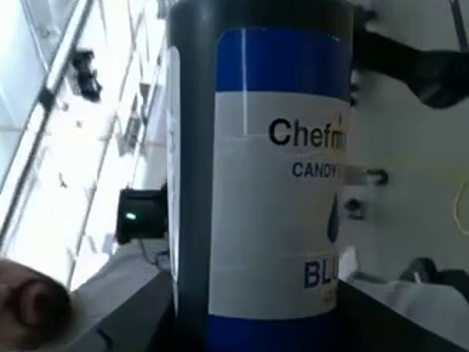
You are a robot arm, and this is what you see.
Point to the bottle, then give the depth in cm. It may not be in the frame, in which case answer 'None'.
(262, 166), 7.9 centimeters
